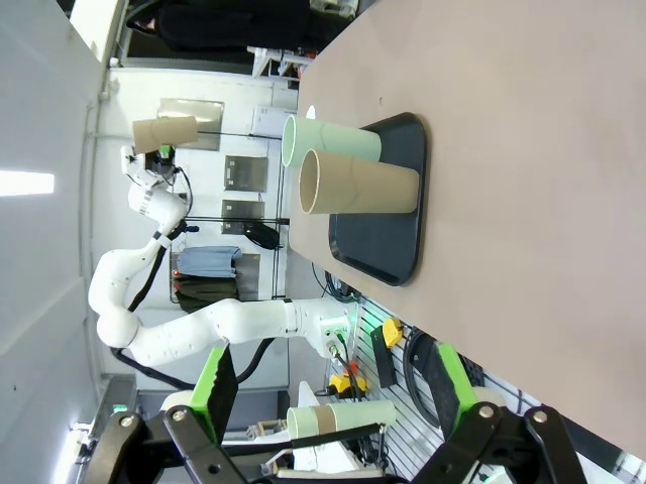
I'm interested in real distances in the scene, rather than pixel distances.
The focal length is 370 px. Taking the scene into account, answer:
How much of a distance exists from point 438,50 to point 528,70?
7.04 inches

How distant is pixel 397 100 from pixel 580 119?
348 millimetres

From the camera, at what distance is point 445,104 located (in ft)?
1.451

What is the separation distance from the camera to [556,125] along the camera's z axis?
28.1 cm

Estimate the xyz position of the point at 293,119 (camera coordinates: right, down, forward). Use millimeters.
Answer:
(-54, -215, 572)

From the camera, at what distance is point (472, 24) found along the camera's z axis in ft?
1.231

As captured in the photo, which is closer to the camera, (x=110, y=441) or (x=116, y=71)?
(x=110, y=441)

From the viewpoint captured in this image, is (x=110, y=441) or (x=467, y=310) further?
(x=467, y=310)

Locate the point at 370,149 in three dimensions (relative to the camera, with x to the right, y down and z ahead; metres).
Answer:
(0.076, -0.169, 0.595)

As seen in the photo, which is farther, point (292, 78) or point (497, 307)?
point (292, 78)

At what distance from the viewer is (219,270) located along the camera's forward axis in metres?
3.993

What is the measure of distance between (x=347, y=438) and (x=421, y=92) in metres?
0.661

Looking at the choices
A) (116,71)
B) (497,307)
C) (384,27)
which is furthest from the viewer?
(116,71)

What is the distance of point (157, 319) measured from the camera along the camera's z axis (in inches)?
159.35

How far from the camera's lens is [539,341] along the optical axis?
0.992 feet

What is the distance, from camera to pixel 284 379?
4628 mm

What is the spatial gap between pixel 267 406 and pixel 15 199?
397.9 cm

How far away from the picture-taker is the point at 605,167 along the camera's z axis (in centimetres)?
23.6

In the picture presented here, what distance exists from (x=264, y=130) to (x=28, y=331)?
312.9 cm

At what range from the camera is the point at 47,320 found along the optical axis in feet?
8.402

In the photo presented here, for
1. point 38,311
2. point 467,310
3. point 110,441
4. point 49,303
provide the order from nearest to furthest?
point 110,441
point 467,310
point 38,311
point 49,303

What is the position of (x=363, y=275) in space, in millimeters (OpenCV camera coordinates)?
(70, 47, 664)

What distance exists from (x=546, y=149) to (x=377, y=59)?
0.433m
